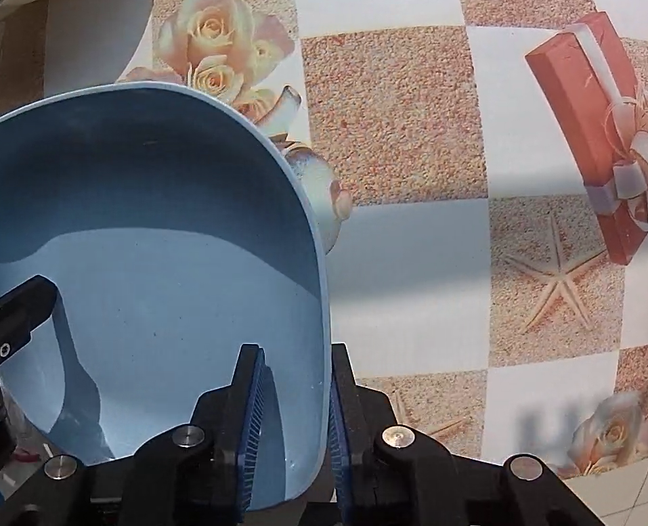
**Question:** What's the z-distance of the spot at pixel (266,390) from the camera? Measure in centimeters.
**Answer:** 13.1

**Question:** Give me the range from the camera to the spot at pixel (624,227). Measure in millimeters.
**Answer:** 137

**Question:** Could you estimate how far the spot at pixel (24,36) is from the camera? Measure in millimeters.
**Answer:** 152

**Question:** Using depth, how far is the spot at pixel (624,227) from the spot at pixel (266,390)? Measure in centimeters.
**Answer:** 15.1

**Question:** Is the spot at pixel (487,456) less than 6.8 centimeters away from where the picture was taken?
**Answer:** no

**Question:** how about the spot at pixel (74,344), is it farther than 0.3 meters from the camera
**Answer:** no

